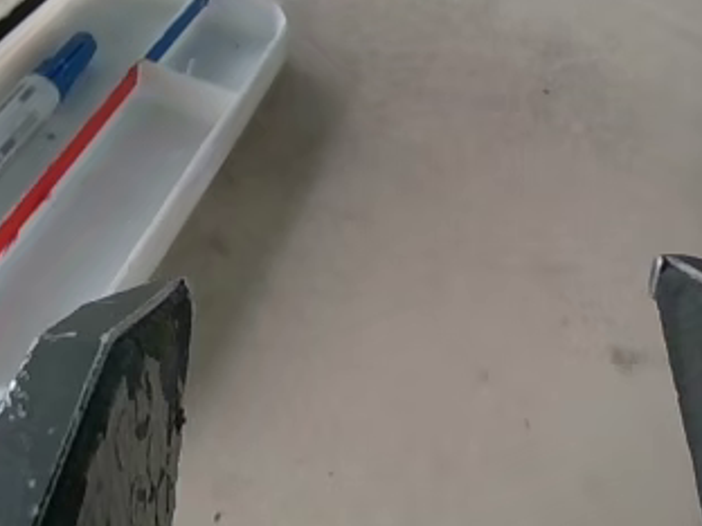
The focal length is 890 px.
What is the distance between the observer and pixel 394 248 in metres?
0.284

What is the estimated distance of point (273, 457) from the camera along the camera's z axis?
0.732 ft

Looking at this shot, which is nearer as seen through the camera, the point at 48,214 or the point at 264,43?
the point at 48,214

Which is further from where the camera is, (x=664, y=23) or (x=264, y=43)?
(x=664, y=23)

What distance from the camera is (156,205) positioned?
0.873ft

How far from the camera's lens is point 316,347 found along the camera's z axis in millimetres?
250

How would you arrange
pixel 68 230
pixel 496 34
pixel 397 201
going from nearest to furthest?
pixel 68 230, pixel 397 201, pixel 496 34

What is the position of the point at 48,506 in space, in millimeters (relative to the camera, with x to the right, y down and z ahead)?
(-21, 17, 61)

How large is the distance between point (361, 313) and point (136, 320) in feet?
0.598

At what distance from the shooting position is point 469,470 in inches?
9.25

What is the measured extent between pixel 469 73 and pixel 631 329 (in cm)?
13.2

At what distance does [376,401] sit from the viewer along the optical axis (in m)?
0.243

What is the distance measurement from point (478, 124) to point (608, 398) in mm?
124

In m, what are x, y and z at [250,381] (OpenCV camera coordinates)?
(-0.027, 0.031, 0.237)

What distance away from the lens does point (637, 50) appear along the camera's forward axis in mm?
408

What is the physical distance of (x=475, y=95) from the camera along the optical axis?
353mm

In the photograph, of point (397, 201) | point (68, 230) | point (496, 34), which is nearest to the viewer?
point (68, 230)

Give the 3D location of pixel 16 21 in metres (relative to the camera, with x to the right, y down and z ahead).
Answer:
(-0.114, -0.083, 0.301)

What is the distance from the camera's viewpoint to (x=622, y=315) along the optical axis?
290mm

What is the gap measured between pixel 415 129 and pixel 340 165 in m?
0.039

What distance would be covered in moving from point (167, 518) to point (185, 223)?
0.187m

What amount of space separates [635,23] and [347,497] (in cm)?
29.9

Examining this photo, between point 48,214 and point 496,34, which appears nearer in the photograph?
point 48,214
